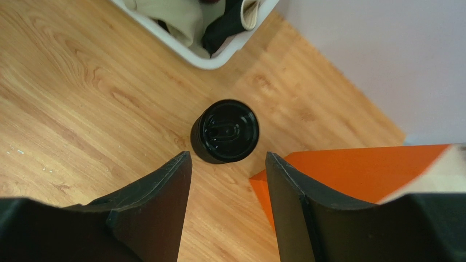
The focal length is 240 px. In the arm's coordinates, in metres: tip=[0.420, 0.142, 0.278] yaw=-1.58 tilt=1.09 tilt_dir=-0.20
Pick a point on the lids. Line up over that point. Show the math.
Lids: pixel (225, 131)
Where the gripper would land: (180, 166)
Gap right in the picture ~ 0.056 m
Gap up in the picture ~ 0.051 m
Picture right, in the arm's axes = (cos(yaw), sin(yaw)) = (cos(-1.58), sin(-1.58)) = (-0.009, -1.000)
Picture up, in the arm's axes = (-sin(yaw), cos(yaw)) = (1.000, -0.009)
Move = gap right * picture right + gap up * picture up = 0.056 * (-0.009, -1.000) + 0.051 * (1.000, -0.009) = (0.050, -0.056) m
Goal = tip + move = (0.420, 0.142) + (0.050, -0.056) = (0.470, 0.086) m
Distance to move = sqrt(0.050**2 + (-0.056)**2) = 0.075 m
Lined up before moving (within 0.02 m)? 0.075 >= 0.02, so no
